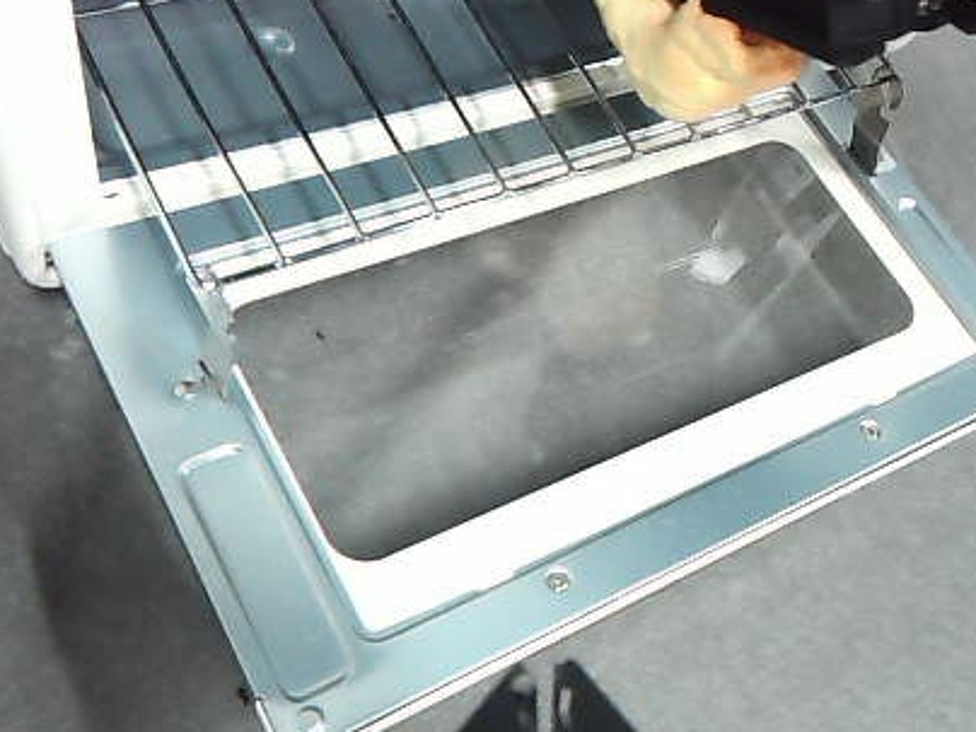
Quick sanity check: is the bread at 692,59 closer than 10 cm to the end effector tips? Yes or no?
no
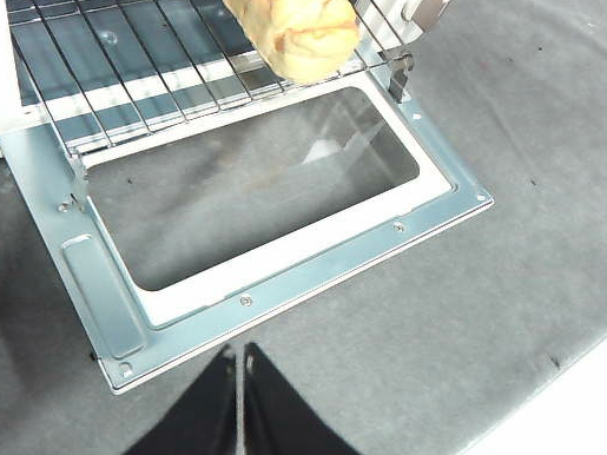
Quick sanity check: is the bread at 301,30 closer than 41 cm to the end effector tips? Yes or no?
yes
